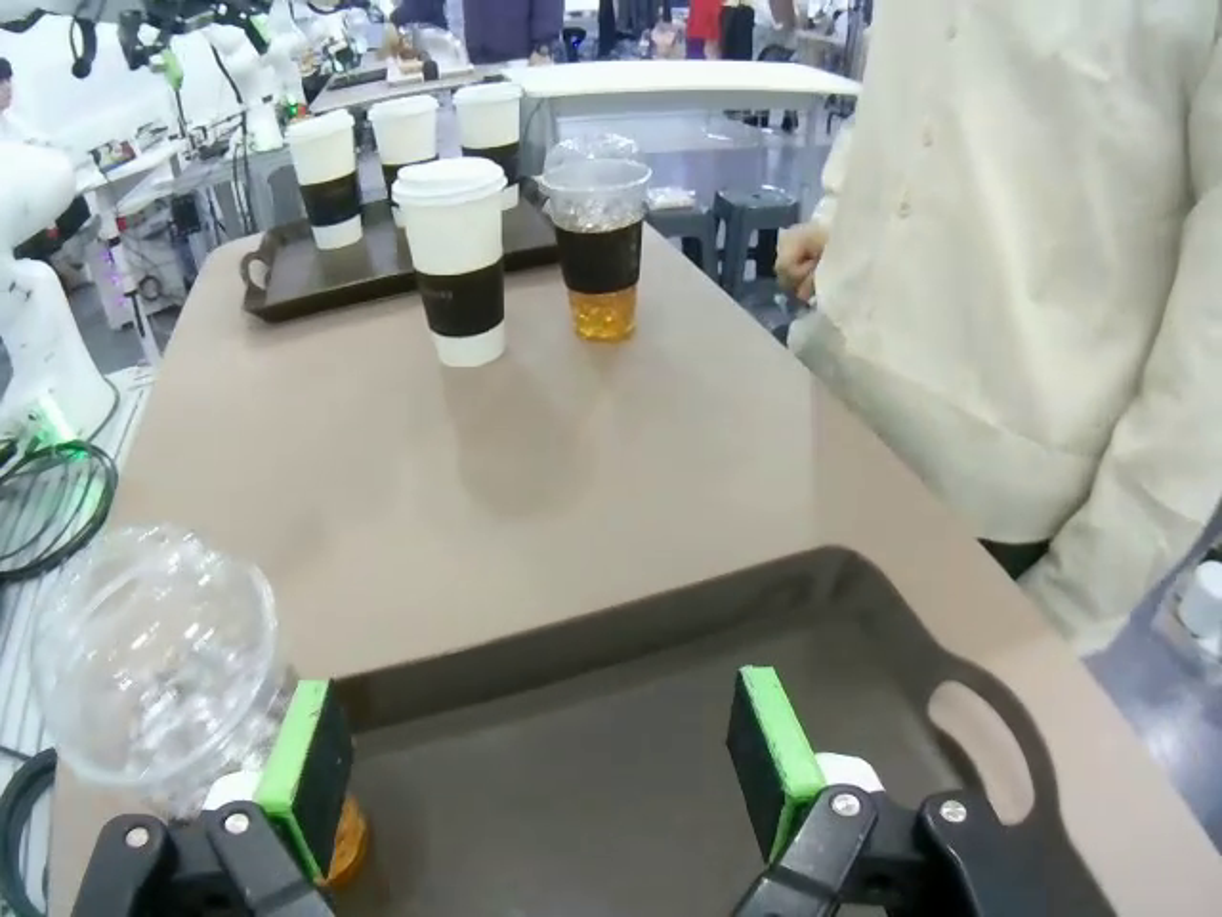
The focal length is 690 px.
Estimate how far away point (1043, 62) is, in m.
0.324
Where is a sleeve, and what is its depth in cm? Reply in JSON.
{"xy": [1156, 488], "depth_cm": 36.2}
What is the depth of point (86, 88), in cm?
159.2
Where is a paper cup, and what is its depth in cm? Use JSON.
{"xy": [447, 199], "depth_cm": 47.4}
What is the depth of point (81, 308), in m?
2.903
